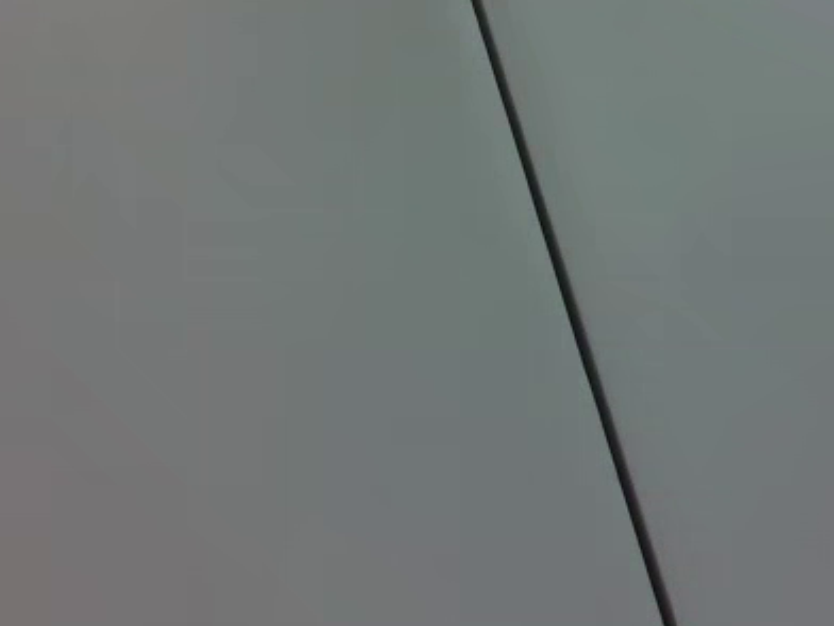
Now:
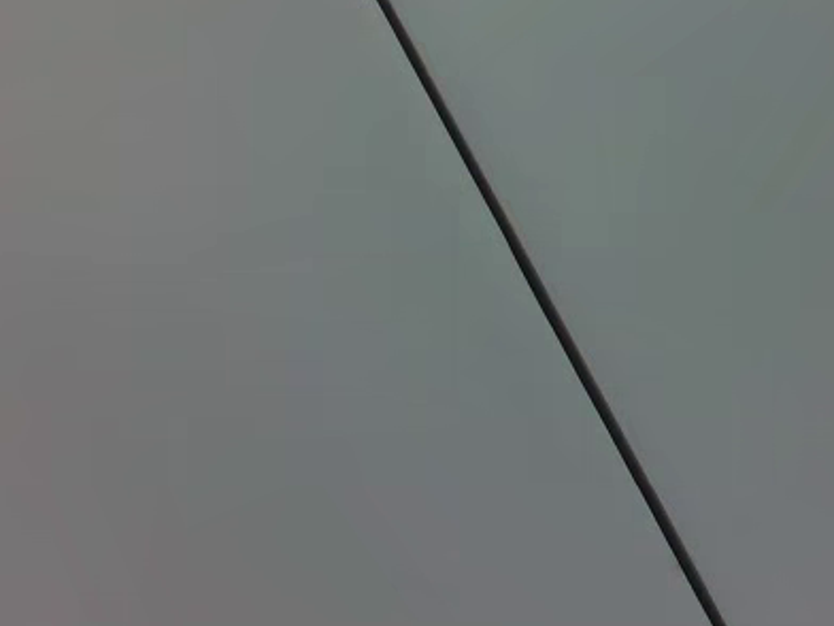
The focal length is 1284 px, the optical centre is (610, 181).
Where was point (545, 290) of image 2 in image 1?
out of view
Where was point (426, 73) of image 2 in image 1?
[626, 475]
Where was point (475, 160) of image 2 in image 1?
[664, 589]
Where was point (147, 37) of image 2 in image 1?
[345, 383]
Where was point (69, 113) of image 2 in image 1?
[245, 453]
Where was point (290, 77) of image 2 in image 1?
[482, 454]
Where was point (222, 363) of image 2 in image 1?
out of view
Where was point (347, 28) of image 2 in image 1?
[552, 409]
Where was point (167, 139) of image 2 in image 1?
[338, 501]
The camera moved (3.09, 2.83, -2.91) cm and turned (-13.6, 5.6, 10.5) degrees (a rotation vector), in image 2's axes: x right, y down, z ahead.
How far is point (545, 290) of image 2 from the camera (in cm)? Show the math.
Same point in image 1: out of view, so can't triangulate
Estimated depth ≈ 36.2 cm
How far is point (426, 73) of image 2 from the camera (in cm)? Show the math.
Same point in image 1: (626, 475)
Lens distortion: small
With the camera's turn undone = (626, 475) rotated by (13.6, -5.6, -10.5) degrees = (526, 171)
Parallax in x = 526 - 426 = 100 px
Pixels from centre = 526 - 610 = -84 px
Depth = (focal length × move right - pixels from centre × move ahead) / parallax = (1284 × 3.09 - (-84) × (-2.91)) / 100 = (3967.56 - 244.44) / 100 = 3723.12 / 100 = 37.2 cm
